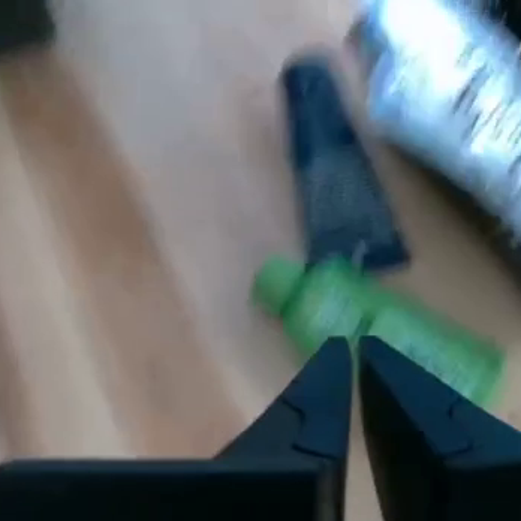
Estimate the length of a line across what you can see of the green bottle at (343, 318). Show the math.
Real size ≈ 9.5 cm
Edge pixels: (259, 271), (490, 401)
Apparent size = √((490 - 259)² + (401 - 271)²) = 265 px
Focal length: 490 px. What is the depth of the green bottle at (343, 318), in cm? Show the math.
Distance = focal length × real size / apparent size = 490 × 9.5 / 265 = 17.6 cm
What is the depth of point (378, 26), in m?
0.165
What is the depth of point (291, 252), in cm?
21.2
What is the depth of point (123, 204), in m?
0.221
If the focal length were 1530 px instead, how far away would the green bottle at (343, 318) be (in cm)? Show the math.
Distance = focal length × real size / apparent size = 1530 × 9.5 / 265 = 54.8 cm
